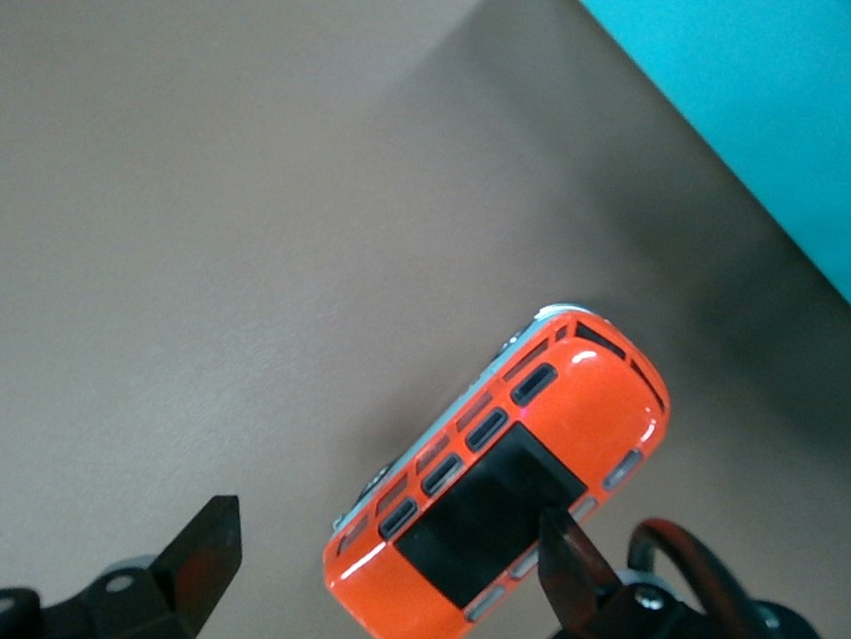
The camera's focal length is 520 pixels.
With the gripper as reference, the bus located at <499, 494> sits to the right.
The z-distance from the camera to the bus located at <499, 494> is 15.2 cm.
The up/down move of the end effector in its own frame that lines it up with the bus located at <499, 494> is 1.0 cm up.
